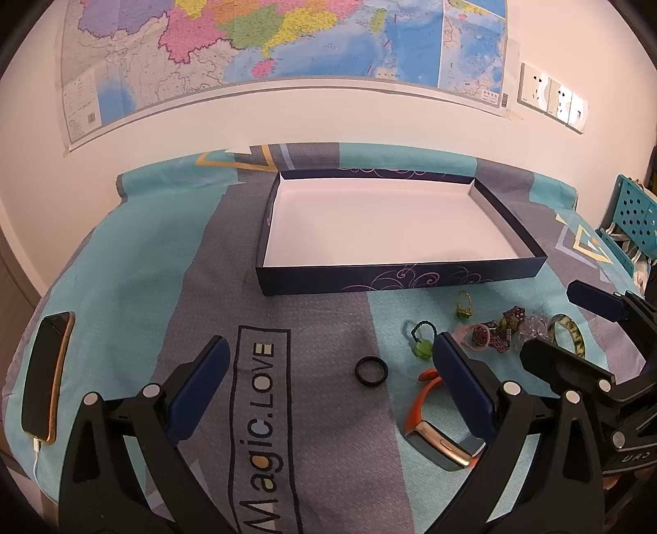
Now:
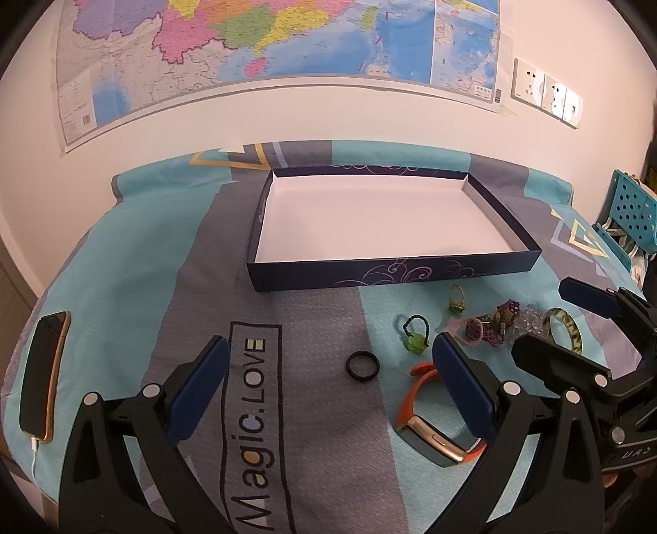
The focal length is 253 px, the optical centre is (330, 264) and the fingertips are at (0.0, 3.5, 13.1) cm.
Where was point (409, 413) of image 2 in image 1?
[417, 418]
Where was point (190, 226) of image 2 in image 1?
[196, 227]
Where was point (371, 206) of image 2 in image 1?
[379, 210]
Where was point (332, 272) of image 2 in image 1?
[341, 277]
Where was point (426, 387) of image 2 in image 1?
[434, 392]
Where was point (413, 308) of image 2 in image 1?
[421, 314]
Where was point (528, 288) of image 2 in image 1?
[533, 295]
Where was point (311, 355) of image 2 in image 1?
[320, 361]
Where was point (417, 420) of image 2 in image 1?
[425, 425]
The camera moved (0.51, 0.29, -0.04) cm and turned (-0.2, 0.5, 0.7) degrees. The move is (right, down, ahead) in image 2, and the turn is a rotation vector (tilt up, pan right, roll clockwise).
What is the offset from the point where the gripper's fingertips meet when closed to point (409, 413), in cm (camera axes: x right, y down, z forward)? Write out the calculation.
Match in image 1: (417, 418)
Lens distortion: too large to triangulate
Depth ≈ 11.8 cm
Right of the camera ≈ 4.4 cm
Down from the camera ≈ 8.2 cm
From the fingertips = (right, down, depth) - fingertips = (4.4, 8.2, 11.8) - (0.0, 3.5, 13.1) = (4.4, 4.7, -1.3) cm
Between the fingers? no
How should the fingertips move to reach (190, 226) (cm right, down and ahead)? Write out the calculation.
Match in image 1: (196, 227)
Lens distortion: too large to triangulate
Depth ≈ 27.0 cm
Right of the camera ≈ -16.9 cm
Down from the camera ≈ -4.7 cm
From the fingertips = (right, down, depth) - fingertips = (-16.9, -4.7, 27.0) - (0.0, 3.5, 13.1) = (-16.9, -8.2, 13.9) cm
Between the fingers? no
